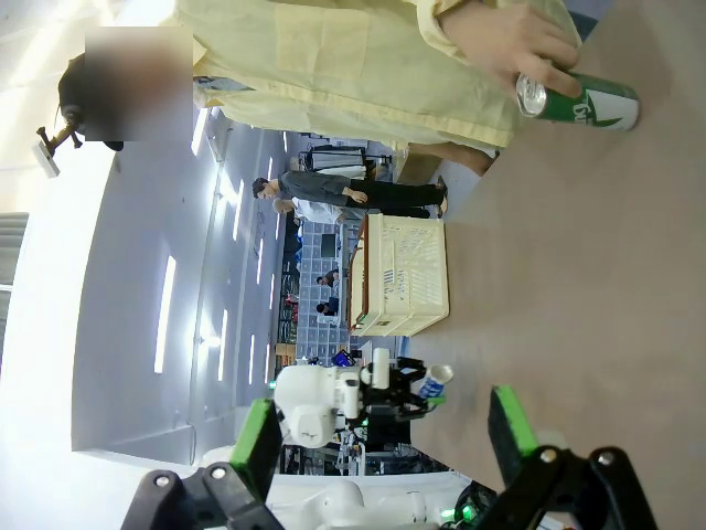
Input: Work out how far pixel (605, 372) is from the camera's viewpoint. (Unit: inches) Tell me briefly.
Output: From the lens, pixel (605, 372) is about 14.9 inches away.
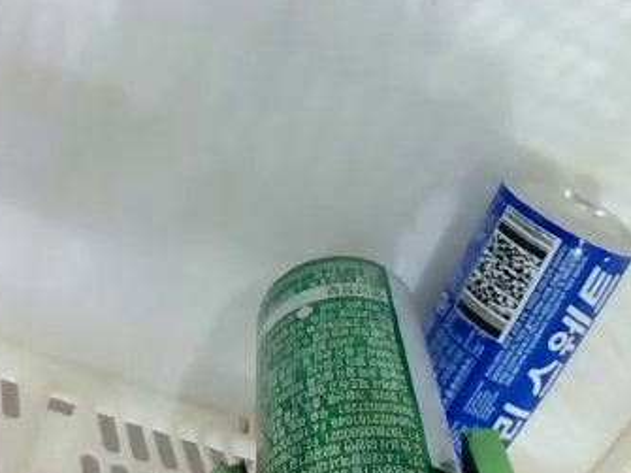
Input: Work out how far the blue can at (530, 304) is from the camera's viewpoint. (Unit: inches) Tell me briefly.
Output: From the lens, the blue can at (530, 304) is about 8.3 inches away.
